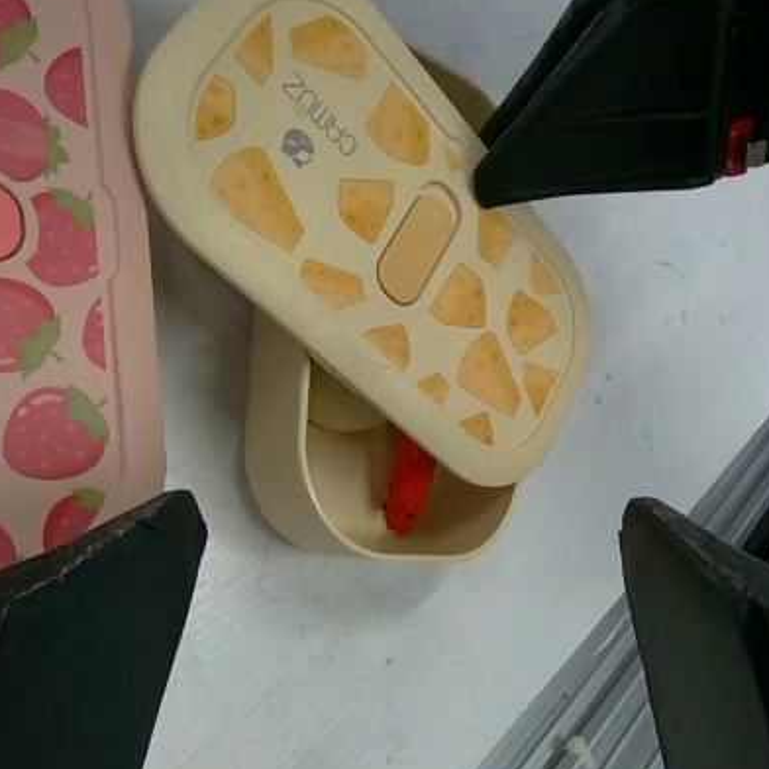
Estimate the physical length of the lid at <307, 155> from the picture. In cm, please. Leave out the unit.

18.6

Please report the distance between the lens and the lid at <307, 155>. In cm, please. Leave out the unit.

22.6

